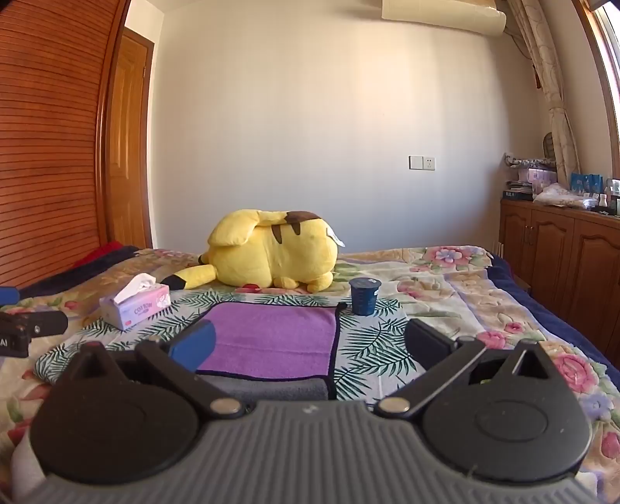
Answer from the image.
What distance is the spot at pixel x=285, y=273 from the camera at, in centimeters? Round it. 79 cm.
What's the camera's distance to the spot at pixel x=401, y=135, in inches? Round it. 63 in.
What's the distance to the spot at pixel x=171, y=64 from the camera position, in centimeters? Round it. 163 cm.
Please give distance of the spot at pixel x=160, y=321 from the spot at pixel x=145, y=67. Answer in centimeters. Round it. 209 cm.
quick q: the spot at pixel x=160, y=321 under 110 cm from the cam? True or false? True.
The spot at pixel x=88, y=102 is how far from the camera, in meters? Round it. 0.72 m.
